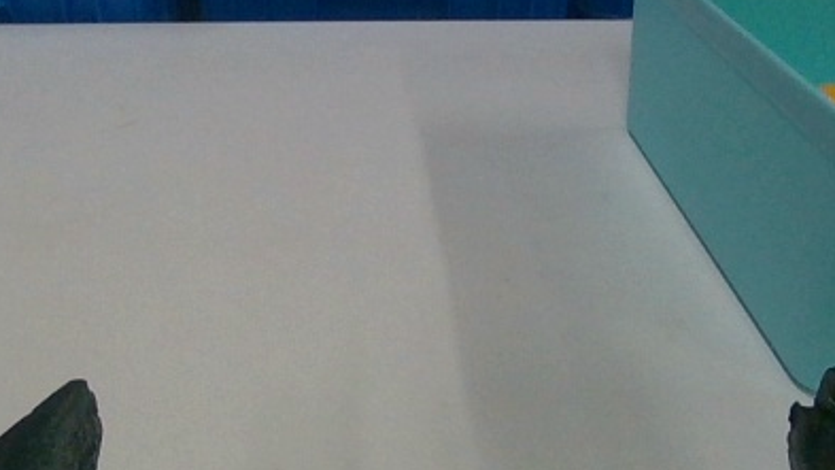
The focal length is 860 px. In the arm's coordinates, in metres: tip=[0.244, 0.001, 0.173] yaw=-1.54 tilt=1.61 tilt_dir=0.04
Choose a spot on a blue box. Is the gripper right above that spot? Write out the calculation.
Blue box: pixel (829, 220)
Spot straight below the gripper: below the image
Offset right in the image ≈ 0.133 m
Offset up in the image ≈ 0.156 m
Image right, in the arm's axes = (cos(yaw), sin(yaw)) = (cos(-1.54), sin(-1.54)) = (0.031, -1.000)
Image up, in the arm's axes = (-sin(yaw), cos(yaw)) = (1.000, 0.031)
Move = offset right * image right + offset up * image up = 0.133 * (0.031, -1.000) + 0.156 * (1.000, 0.031) = (0.160, -0.128) m
Goal = tip + move = (0.244, 0.001) + (0.160, -0.128) = (0.404, -0.127) m
Distance to move = sqrt(0.160^2 + (-0.128)^2) = 0.205 m
Lined up (within 0.02 m)? 0.205 >= 0.02, so no
